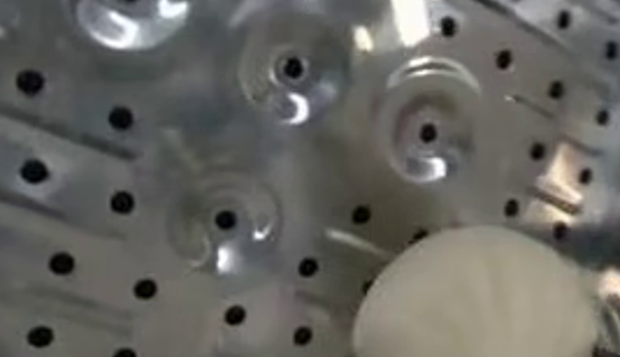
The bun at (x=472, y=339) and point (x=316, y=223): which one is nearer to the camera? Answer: The bun at (x=472, y=339)
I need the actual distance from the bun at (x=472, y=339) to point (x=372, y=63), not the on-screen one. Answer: 9.2 centimetres
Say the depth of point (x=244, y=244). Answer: 25.0 centimetres
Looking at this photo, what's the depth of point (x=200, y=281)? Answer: 24.9 centimetres
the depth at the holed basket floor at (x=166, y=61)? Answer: 23.1 centimetres
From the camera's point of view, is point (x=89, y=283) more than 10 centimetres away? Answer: Yep
